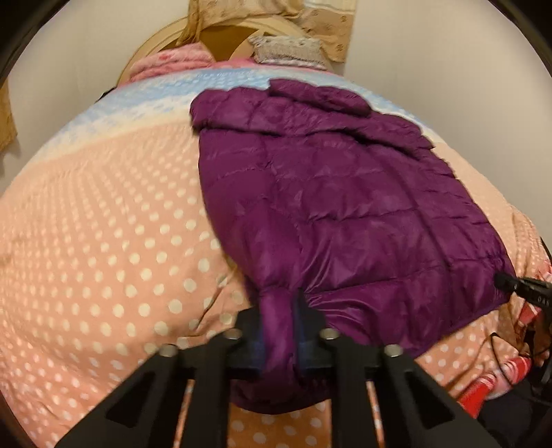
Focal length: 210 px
| distance camera to the spot at 280,165 | 22.2 cm |
| distance camera to the spot at 312,333 | 8.0 cm |
| distance camera to the spot at 215,202 | 18.1 cm |
| distance camera to the spot at 432,247 | 16.0 cm |
| distance camera to the spot at 345,356 | 6.3 cm |
